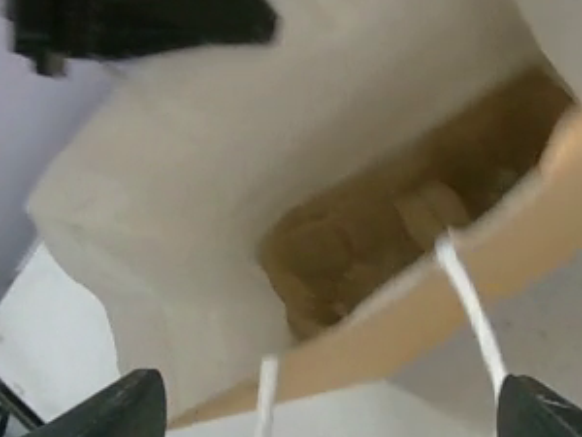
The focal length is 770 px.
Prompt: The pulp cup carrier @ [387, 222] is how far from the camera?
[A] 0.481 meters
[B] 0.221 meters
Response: [A]

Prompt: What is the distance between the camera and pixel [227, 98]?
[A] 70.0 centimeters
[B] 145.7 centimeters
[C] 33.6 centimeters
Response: [C]

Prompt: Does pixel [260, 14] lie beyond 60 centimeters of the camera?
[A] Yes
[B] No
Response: [B]

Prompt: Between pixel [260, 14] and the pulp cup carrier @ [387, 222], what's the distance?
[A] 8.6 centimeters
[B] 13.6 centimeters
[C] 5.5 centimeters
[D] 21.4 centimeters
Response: [D]

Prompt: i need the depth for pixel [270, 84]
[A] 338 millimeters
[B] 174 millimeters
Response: [A]

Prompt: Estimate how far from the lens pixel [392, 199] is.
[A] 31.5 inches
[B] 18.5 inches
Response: [B]

